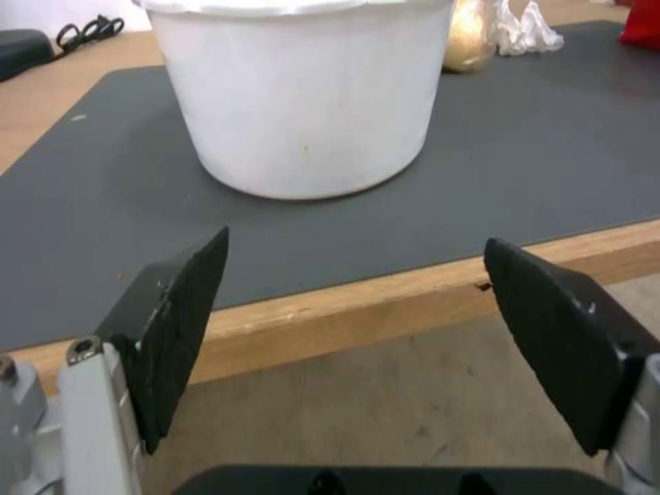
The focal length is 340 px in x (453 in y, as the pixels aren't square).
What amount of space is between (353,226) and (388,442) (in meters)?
0.80

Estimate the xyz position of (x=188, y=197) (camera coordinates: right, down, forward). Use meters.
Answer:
(-0.096, -0.026, 0.225)

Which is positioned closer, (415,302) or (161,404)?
(161,404)

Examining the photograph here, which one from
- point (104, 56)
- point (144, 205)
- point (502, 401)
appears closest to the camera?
point (144, 205)

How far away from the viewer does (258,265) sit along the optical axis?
0.18 meters

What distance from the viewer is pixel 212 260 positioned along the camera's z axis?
113mm

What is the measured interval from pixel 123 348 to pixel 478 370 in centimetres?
109.1

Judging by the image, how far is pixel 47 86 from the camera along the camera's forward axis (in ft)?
1.35

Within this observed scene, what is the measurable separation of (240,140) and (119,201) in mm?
100

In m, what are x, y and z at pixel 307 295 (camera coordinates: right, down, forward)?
(-0.011, 0.017, 0.167)

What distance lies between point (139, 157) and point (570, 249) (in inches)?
11.93

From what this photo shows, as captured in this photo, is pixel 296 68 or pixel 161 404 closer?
pixel 161 404

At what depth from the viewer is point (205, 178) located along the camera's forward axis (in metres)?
0.24

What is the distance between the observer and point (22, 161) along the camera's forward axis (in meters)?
0.27

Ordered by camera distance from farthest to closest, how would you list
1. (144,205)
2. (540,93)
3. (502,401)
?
(502,401) → (540,93) → (144,205)

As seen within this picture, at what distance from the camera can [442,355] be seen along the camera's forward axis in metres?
1.06

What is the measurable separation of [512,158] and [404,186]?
90 millimetres

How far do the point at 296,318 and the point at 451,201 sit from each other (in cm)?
11.8

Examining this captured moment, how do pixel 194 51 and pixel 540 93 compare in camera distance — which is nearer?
pixel 194 51

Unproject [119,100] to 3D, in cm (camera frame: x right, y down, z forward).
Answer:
(-23.0, -12.3, 36.3)

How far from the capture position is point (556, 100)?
319 mm

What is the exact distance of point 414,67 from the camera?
0.19 meters

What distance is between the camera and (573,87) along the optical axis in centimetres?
34.0
